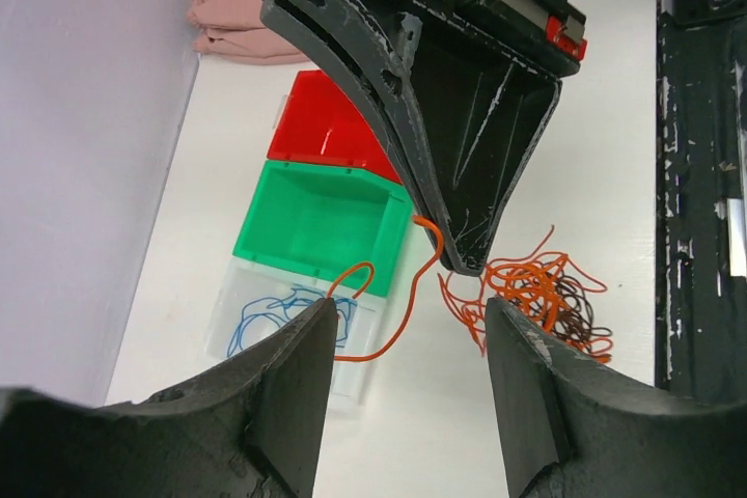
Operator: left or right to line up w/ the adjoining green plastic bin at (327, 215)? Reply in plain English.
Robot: For the adjoining green plastic bin, it's left.
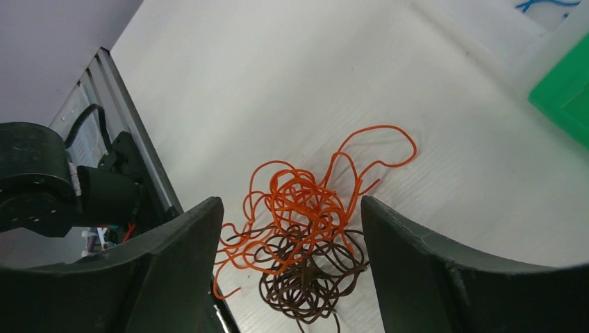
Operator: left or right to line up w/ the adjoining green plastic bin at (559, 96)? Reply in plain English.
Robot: For the adjoining green plastic bin, it's right.
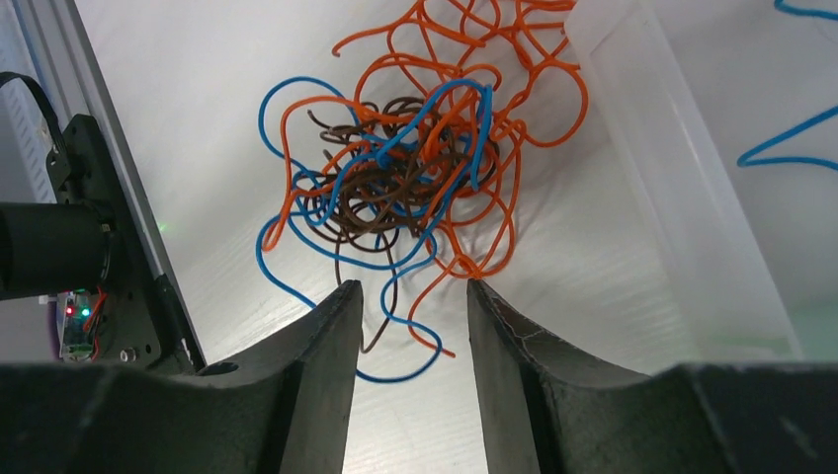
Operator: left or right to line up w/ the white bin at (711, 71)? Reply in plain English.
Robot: For the white bin at (711, 71), it's right.
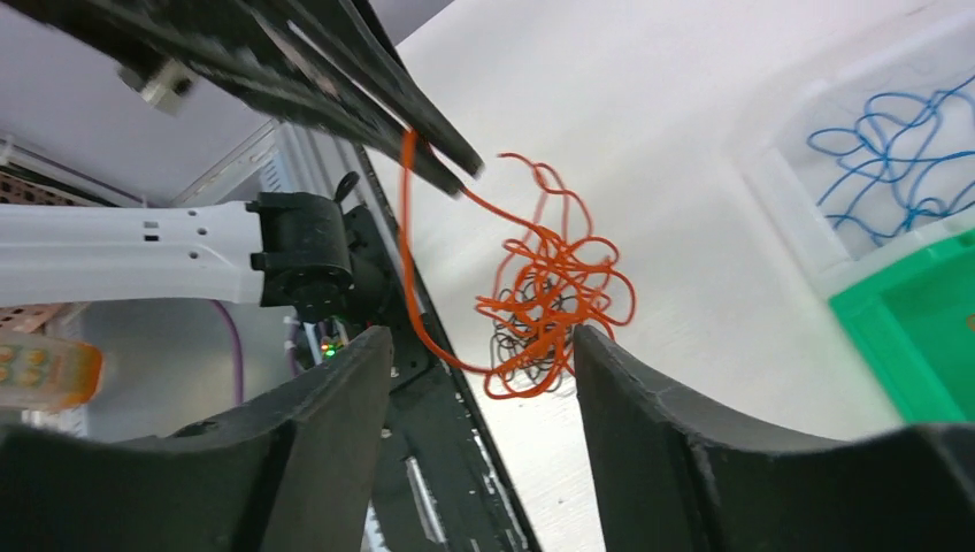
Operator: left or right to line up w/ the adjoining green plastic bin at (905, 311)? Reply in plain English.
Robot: For the adjoining green plastic bin, it's right.
